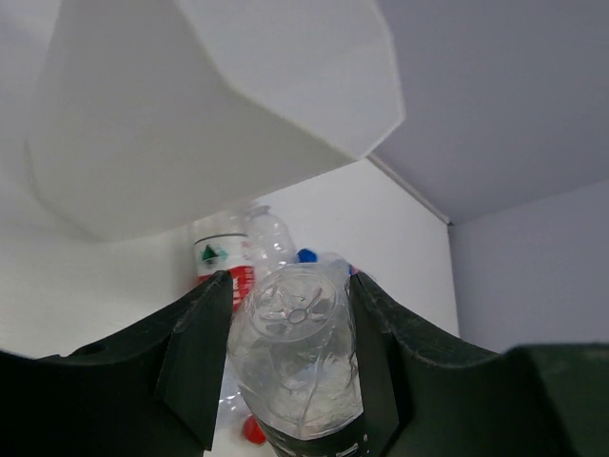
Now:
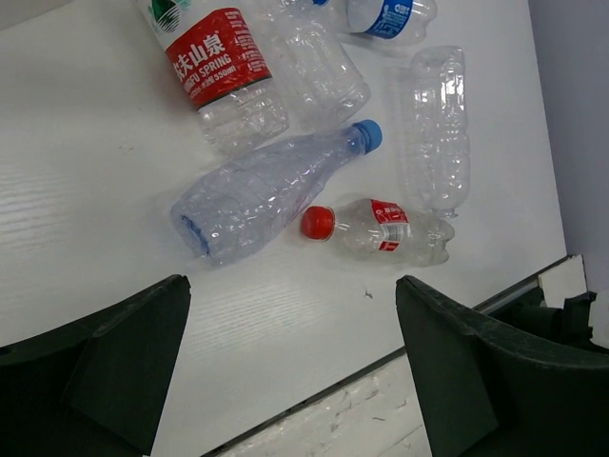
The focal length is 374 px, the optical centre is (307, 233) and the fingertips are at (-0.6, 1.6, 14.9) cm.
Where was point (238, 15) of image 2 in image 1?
[251, 270]
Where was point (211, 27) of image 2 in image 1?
[234, 274]
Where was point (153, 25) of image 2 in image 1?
[199, 260]
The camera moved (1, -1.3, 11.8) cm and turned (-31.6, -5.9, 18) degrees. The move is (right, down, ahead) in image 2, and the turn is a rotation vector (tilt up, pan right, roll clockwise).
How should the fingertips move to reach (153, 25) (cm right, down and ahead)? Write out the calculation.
Same point in image 1: (199, 260)
Lens distortion: small
Corrected for the turn = (199, 260) rotated by (31.6, 5.9, -18) degrees = (212, 75)
Disparity in x = 212 - 153 = 59 px
Pixels from centre = 212 - 307 = -95 px
Depth = (focal length * move right - pixels from centre * move ahead) / disparity = (374 * 1 - (-95) * 11.8) / 59 = (374 - (-1121)) / 59 = 1495 / 59 = 25.3 cm
Right of the camera ~ -10.5 cm
Down from the camera ~ -14.3 cm
Offset = (right, down, depth) - fingertips = (-10.5, -14.3, 25.3) - (-0.6, 1.6, 14.9) = (-9.9, -15.9, 10.4) cm
Between the fingers? no
